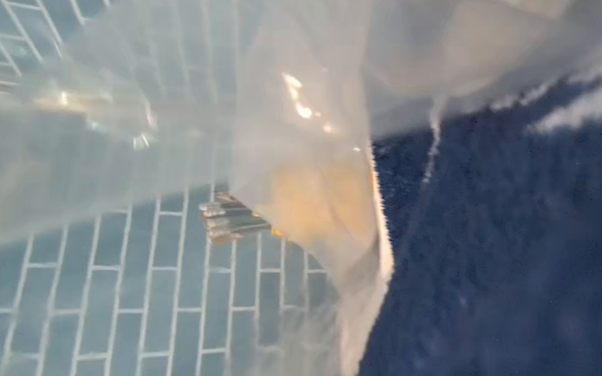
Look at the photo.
Estimate depth: point (34, 358). Report lengths in cm. Round it. Leave out the unit.
Answer: 65
Point (251, 301) is how far from point (283, 307), in cm? Round it. Leave out the unit.
Answer: 5
please estimate depth for point (283, 307)
Report lengths in cm. Round it. Leave out the unit.
Answer: 72
Find the distance between point (239, 246) and the camera. Report lengths in cm. Round it. Leave out the unit.
Answer: 75
How far away does point (56, 271) sit from the point where this was shot, in cm? Round it. Leave out the unit.
Answer: 70
Looking at this photo, what's the depth of point (251, 301), in cm? Round it. Leave out the unit.
Answer: 71
What is the depth value of point (223, 339), in cm? Round it. Leave out the unit.
Answer: 68
